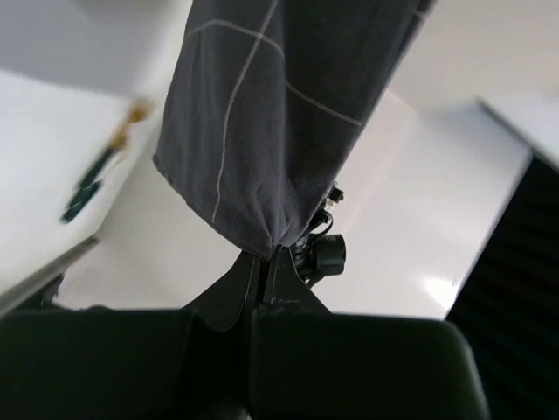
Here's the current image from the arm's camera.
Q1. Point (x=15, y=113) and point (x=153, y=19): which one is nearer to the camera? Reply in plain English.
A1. Looking at point (x=15, y=113) and point (x=153, y=19), the camera sits closer to point (x=15, y=113).

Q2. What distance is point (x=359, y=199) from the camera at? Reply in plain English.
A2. The estimated depth of point (x=359, y=199) from the camera is 0.918 m.

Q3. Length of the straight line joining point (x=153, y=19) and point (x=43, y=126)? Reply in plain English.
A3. Point (x=153, y=19) and point (x=43, y=126) are 0.212 m apart.

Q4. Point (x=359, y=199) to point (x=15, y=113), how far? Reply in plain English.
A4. The 3D distance between point (x=359, y=199) and point (x=15, y=113) comes to 0.773 m.

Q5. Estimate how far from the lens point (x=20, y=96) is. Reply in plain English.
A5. From the viewpoint of this photo, point (x=20, y=96) is 0.270 m away.

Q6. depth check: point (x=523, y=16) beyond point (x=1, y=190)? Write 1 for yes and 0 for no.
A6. 1

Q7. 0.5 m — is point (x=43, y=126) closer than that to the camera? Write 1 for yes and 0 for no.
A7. 1

